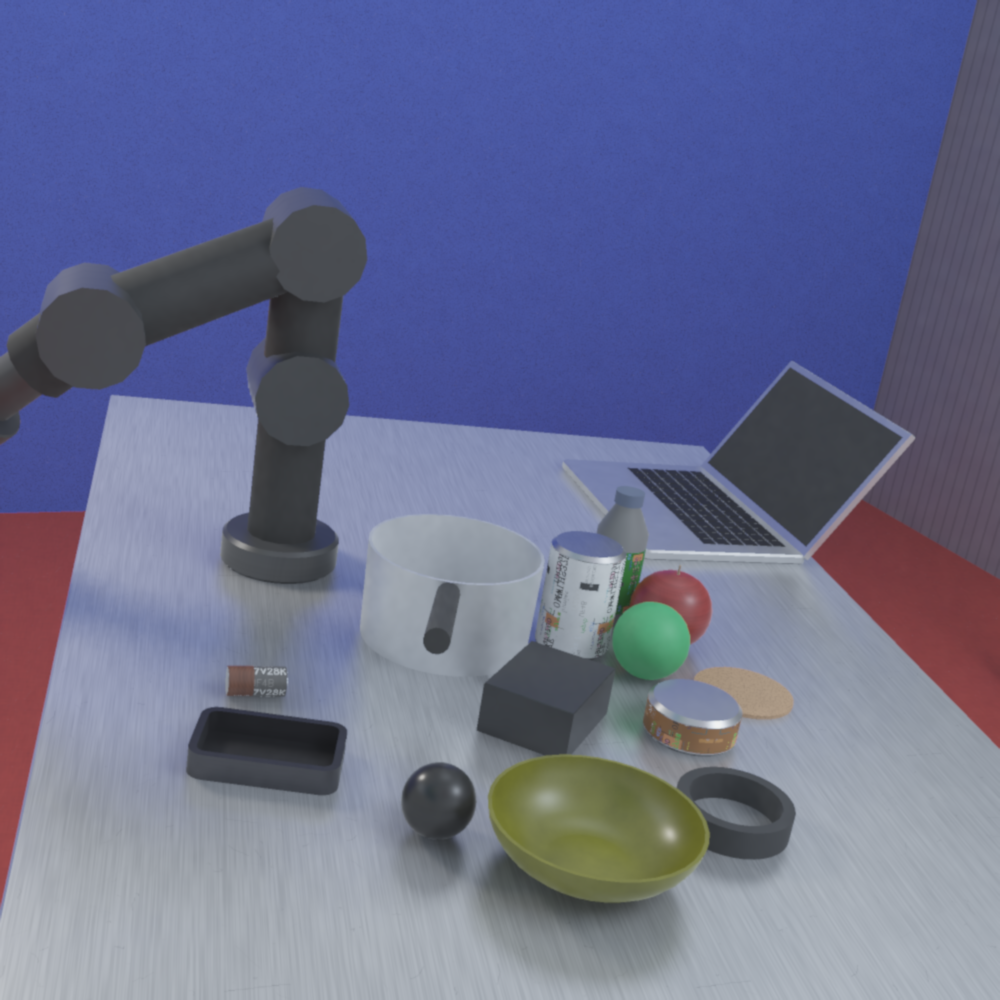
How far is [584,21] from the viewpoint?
363.4cm

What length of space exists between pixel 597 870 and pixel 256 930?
0.259 m

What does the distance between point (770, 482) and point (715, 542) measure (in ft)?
0.597

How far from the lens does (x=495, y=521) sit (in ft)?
5.557

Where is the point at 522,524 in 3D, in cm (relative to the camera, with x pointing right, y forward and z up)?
(2.7, 169.8, -3.0)

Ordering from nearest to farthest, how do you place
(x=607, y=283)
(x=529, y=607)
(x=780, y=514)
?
(x=529, y=607) → (x=780, y=514) → (x=607, y=283)

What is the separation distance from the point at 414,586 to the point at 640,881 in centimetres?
40.2

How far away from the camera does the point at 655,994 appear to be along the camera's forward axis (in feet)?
3.023

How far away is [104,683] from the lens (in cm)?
119.1

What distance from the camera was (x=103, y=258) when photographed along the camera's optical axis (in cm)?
333.5

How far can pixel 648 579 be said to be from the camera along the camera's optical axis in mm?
1415

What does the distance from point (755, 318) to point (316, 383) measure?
3.041 m

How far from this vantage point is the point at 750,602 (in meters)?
1.576

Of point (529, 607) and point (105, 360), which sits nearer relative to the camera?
point (105, 360)

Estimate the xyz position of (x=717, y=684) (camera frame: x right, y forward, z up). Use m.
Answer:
(0.211, 1.359, -0.179)

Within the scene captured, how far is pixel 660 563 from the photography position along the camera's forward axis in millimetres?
1647

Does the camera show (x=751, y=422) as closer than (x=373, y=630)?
No

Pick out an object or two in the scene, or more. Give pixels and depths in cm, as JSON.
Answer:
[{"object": "can", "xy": [692, 717], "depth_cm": 121.9}]
